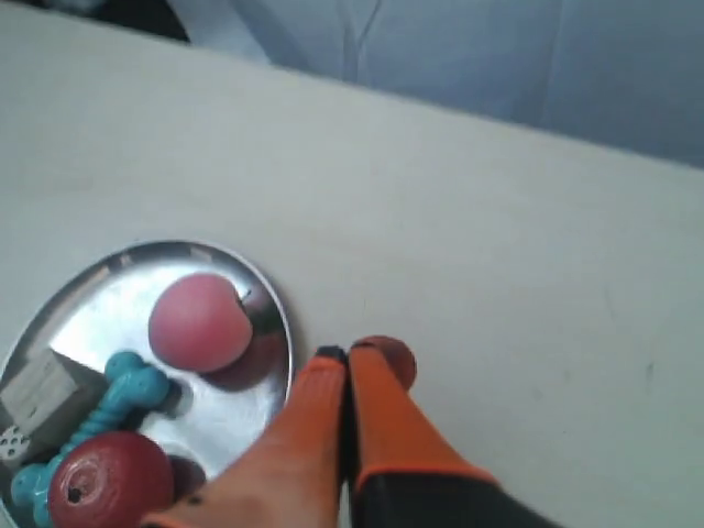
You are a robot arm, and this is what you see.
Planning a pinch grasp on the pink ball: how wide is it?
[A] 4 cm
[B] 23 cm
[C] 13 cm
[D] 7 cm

[D]

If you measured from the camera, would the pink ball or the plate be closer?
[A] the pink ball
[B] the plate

[A]

